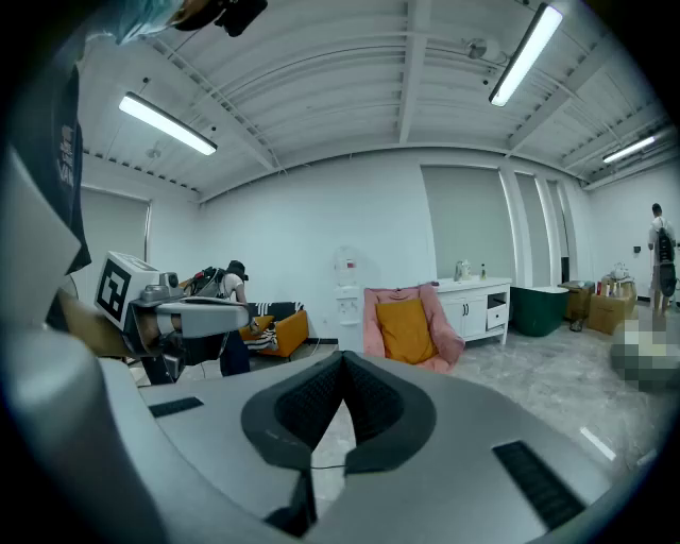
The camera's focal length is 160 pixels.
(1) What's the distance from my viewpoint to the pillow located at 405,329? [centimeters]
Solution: 110.0cm.
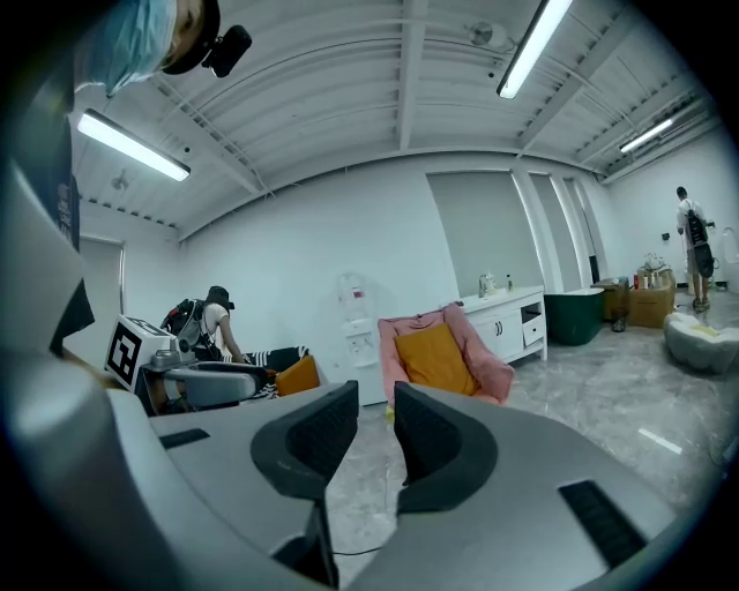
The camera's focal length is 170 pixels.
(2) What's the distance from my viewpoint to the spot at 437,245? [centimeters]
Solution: 190.8cm.
